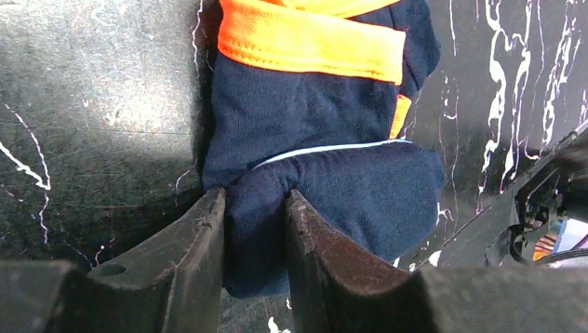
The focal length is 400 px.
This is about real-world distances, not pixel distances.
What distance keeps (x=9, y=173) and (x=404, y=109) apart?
0.154 m

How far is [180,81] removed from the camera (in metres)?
0.130

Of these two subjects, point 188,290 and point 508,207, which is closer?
point 188,290

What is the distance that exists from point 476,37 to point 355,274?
22.8cm

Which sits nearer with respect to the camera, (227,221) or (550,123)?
(227,221)

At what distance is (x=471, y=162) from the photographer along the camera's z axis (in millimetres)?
290

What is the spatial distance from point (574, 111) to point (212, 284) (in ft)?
1.436

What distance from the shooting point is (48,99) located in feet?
0.343

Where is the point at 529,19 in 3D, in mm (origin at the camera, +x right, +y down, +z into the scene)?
(170, -107, 299)

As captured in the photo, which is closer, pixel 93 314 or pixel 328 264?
pixel 93 314

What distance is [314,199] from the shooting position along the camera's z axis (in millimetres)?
148

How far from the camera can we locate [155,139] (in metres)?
0.129

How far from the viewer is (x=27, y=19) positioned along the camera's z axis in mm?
97

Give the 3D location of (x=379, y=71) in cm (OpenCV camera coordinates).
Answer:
(3.1, -3.5, 14.8)

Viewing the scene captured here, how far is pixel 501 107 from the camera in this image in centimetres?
30.3

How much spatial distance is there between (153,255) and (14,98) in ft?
0.197

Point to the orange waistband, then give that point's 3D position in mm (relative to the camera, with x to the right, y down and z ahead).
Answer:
(310, 15), at (5, -48, 127)

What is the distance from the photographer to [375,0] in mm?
155
